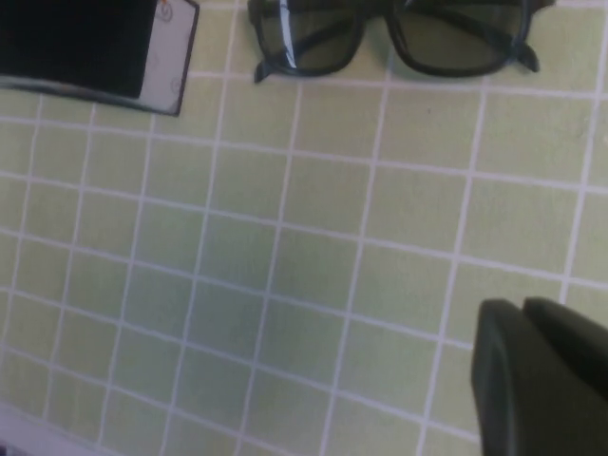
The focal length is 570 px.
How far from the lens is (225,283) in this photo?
0.330m

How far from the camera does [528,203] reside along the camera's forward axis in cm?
27.3

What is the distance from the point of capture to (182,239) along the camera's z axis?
1.121 ft

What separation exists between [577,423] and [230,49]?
0.303 m

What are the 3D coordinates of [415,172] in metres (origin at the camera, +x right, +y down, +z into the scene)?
(0.058, -0.034, 0.292)

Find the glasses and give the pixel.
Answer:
(394, 33)

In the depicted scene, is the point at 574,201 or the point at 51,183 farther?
the point at 51,183

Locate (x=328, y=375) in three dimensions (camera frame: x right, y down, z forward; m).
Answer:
(0.014, 0.072, 0.307)

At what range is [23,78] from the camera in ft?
1.136

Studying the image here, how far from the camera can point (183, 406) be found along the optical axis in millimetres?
340

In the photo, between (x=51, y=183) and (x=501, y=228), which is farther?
(x=51, y=183)

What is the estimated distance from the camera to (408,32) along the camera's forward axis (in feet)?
0.952

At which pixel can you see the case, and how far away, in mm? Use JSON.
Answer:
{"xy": [85, 44], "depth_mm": 326}

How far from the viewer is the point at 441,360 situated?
0.285 m

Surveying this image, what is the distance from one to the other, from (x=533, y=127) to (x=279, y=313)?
159 millimetres

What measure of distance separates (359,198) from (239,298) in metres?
0.089

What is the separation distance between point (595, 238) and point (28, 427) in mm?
359

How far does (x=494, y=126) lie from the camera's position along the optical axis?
11.03 inches
